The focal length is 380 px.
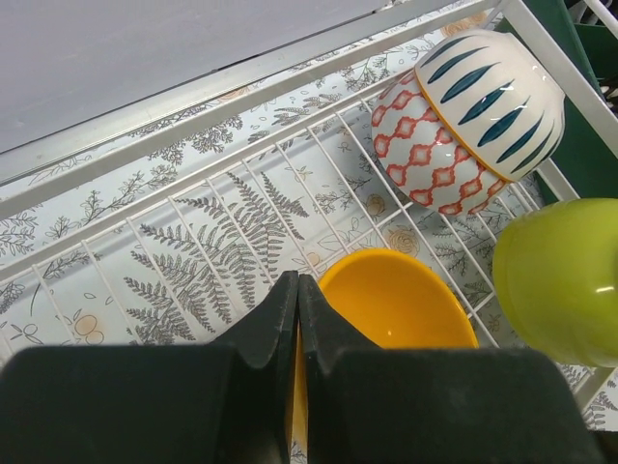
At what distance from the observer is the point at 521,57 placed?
22.3 centimetres

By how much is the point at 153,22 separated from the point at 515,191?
1.011 ft

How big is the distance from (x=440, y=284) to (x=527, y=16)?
0.208m

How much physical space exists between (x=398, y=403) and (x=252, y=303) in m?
0.238

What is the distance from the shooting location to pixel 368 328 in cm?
20.0

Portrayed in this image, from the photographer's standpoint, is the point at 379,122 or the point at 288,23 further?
the point at 288,23

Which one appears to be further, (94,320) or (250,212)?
(250,212)

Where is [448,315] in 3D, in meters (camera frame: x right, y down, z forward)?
(0.073, 0.040, 0.188)

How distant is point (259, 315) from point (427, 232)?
24.7cm

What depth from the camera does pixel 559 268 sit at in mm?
225

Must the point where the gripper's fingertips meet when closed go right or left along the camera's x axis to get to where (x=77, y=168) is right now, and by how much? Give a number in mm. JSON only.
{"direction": "left", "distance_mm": 90}

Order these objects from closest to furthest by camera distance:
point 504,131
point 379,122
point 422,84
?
1. point 504,131
2. point 422,84
3. point 379,122

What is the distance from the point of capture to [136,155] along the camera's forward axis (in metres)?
0.171

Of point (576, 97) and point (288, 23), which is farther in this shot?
point (288, 23)

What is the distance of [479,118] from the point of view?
221mm

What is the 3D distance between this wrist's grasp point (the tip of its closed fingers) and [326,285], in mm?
22

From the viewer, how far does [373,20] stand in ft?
1.236

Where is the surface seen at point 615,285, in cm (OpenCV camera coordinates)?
(17.8, 2.8, 21.1)

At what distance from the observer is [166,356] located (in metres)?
0.034

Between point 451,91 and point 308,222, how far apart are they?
5.18 inches

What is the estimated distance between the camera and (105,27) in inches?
9.25

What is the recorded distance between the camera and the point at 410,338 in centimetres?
19.9

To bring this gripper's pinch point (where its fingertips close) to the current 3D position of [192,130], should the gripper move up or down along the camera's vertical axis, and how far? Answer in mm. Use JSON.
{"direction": "up", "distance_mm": 68}

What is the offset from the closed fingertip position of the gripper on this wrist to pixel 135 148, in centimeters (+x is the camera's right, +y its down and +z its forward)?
(-7.2, -5.6, 1.7)

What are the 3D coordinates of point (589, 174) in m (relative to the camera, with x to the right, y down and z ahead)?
(0.216, -0.046, 0.281)

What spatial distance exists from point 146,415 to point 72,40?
271 millimetres

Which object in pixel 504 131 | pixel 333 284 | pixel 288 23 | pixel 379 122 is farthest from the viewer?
pixel 288 23
